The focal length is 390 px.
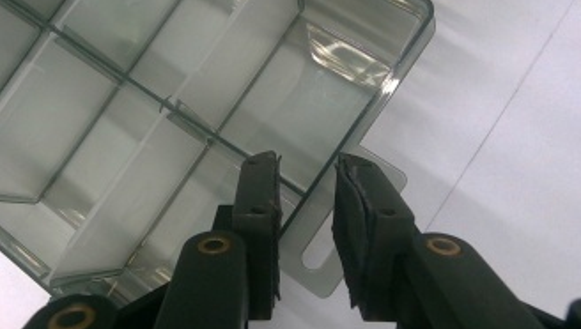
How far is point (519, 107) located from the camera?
142 millimetres

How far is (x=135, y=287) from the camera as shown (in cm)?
14.2

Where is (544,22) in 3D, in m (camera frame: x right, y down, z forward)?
(0.093, -0.052, 0.146)

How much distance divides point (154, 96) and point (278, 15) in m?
0.059

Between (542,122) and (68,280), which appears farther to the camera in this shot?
(542,122)

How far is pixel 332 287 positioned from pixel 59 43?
11.4 cm

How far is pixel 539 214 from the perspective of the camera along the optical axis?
5.31 inches

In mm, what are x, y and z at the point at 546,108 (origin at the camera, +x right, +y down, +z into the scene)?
(91, -20, 141)

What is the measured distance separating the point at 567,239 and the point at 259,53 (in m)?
0.125

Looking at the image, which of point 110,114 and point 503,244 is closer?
point 503,244

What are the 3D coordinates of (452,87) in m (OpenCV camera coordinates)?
(0.060, -0.028, 0.145)

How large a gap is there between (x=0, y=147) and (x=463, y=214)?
0.160m

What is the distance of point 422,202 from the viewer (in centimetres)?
13.9

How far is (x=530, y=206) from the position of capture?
0.136 metres

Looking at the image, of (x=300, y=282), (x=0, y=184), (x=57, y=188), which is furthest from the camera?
(x=57, y=188)

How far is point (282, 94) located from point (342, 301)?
80 mm

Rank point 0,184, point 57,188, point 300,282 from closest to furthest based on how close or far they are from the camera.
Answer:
point 300,282
point 0,184
point 57,188

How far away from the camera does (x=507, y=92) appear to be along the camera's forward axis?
143 millimetres

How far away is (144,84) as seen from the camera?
15.7 centimetres

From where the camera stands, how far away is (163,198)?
14.3cm

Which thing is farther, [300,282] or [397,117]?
[397,117]

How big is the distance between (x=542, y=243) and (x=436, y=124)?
0.054 meters

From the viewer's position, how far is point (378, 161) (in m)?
0.142
